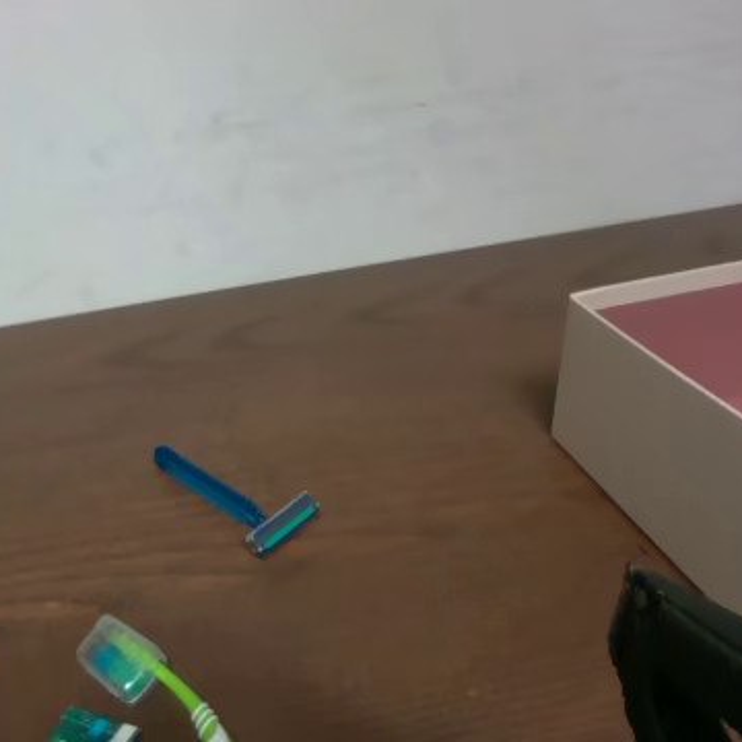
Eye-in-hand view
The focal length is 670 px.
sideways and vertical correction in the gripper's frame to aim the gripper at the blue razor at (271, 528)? Left by 0.004 metres, down by 0.146 metres.
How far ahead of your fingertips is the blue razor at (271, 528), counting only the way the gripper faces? ~0.196 metres.
